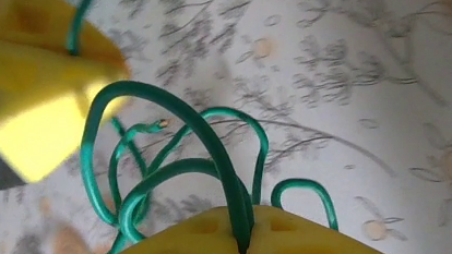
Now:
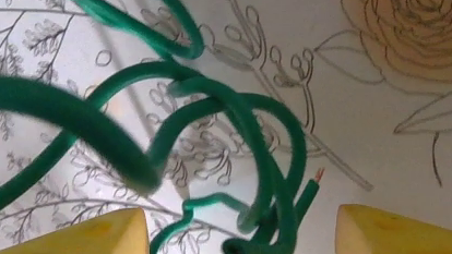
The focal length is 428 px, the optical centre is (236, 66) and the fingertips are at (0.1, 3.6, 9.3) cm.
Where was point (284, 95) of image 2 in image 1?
[392, 42]
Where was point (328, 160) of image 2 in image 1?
[417, 86]
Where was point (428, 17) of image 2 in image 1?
out of view
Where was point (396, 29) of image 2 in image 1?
out of view
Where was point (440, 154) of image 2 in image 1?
out of view
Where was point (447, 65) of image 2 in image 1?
out of view
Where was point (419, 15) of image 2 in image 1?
out of view
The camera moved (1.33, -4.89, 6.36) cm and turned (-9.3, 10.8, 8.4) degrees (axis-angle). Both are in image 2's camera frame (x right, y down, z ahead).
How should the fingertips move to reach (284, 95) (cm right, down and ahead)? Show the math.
In image 1: (392, 42)
Lens distortion: small
With the camera's turn undone = (392, 42) rotated by (9.3, -10.8, -8.4) degrees = (298, -42)
Disparity in y = -42 - 95 = -137 px
Pixels from centre = -42 - 66 = -108 px
Depth = (focal length * move down - pixels from centre * move ahead) / disparity = (428 * (-4.89) - (-108) * 6.36) / (-137) = (-2092.92 - (-686.88)) / (-137) = -1406.04 / (-137) = 10.3 cm
Right of the camera = (x - centre x) * depth / focal length = (284 - 236) * 10.3 / 428 = 1.2 cm
Down from the camera = (y - centre y) * depth / focal length = (95 - 66) * 10.3 / 428 = 0.7 cm
Offset = (right, down, depth) - fingertips = (1.2, 0.7, 10.3) - (0.1, 3.6, 9.3) = (1.1, -2.9, 1.0) cm
Would the fingertips close on that exact spot? no
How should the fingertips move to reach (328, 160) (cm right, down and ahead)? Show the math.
In image 1: (417, 86)
Lens distortion: small
With the camera's turn undone = (417, 86) rotated by (9.3, -10.8, -8.4) degrees = (325, -3)
Disparity in y = -3 - 160 = -163 px
Pixels from centre = -3 - 66 = -69 px
Depth = (focal length * move down - pixels from centre * move ahead) / disparity = (428 * (-4.89) - (-69) * 6.36) / (-163) = (-2092.92 - (-438.84)) / (-163) = -1654.08 / (-163) = 10.1 cm
Right of the camera = (x - centre x) * depth / focal length = (328 - 236) * 10.1 / 428 = 2.2 cm
Down from the camera = (y - centre y) * depth / focal length = (160 - 66) * 10.1 / 428 = 2.2 cm
Offset = (right, down, depth) - fingertips = (2.2, 2.2, 10.1) - (0.1, 3.6, 9.3) = (2.1, -1.4, 0.8) cm
Would the fingertips close on that exact spot? maybe
